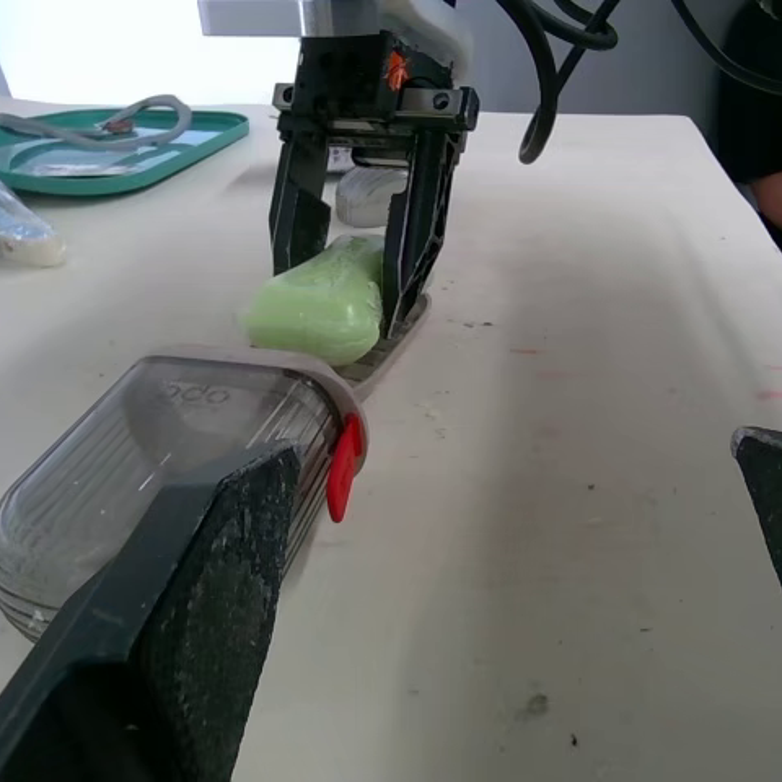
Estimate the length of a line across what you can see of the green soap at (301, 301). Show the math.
True span ≈ 4.2 cm
Edges: (254, 301), (380, 301)
Apparent span = 380 − 254 = 126 px
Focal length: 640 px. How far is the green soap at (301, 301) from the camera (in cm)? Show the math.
Depth = focal length × true span / apparent span = 640 × 4.2 / 126 = 21.3 cm
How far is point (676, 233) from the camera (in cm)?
34.6
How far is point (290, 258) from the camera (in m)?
0.25
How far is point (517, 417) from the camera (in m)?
0.22
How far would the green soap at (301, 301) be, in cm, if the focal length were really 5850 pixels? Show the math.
Depth = focal length × true span / apparent span = 5850 × 4.2 / 126 = 195.0 cm
